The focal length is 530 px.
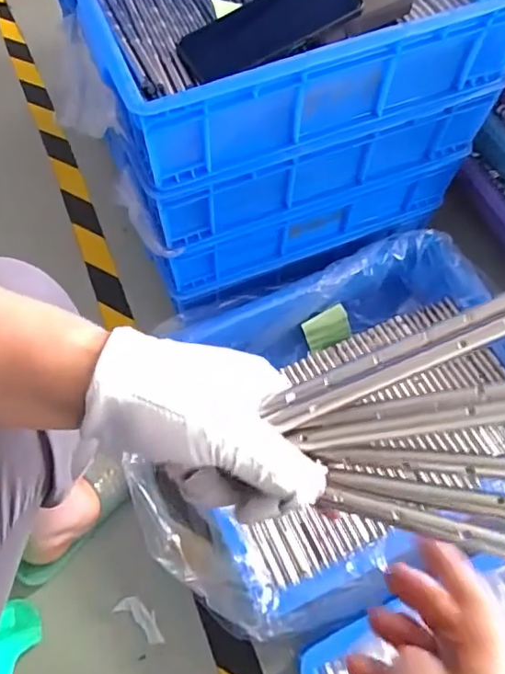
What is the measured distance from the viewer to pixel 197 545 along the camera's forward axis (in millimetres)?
616

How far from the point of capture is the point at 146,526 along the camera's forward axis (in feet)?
1.982

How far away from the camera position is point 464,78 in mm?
538

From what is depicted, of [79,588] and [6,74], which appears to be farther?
[6,74]

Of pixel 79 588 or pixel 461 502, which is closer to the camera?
pixel 461 502

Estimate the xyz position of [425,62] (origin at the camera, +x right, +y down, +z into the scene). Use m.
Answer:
(0.165, -0.263, 0.494)

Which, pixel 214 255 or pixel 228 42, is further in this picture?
pixel 214 255

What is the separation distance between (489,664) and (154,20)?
556 mm

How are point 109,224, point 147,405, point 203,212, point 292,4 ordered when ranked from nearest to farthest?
point 147,405 → point 292,4 → point 203,212 → point 109,224

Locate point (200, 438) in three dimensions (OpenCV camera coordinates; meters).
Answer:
(-0.022, 0.040, 0.225)

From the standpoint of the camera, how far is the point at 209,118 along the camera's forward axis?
437mm

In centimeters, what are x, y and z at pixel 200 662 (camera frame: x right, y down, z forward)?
(-6.0, 34.4, 62.2)

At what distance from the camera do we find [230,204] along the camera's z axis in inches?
22.40

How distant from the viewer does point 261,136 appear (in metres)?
0.495

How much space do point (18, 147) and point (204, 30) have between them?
0.891 metres

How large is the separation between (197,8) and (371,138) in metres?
0.225

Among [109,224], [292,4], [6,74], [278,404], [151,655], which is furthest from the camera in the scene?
[6,74]

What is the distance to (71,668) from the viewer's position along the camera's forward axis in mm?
624

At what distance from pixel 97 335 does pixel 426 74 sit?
443mm

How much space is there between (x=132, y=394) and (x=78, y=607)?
0.519 m

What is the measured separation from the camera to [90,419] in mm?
240

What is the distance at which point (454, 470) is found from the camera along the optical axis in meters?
0.235

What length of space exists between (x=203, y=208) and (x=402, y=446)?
0.375 meters
